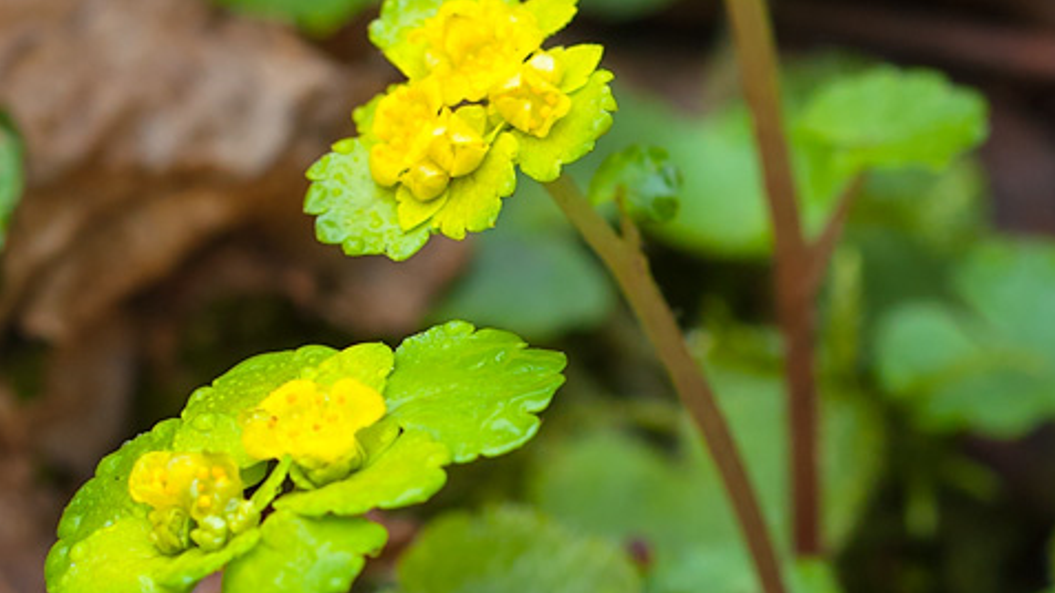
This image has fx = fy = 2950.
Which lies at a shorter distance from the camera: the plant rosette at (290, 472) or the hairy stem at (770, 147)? plant rosette
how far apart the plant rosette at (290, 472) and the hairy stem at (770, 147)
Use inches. 2.0
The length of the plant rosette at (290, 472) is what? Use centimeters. 2.9
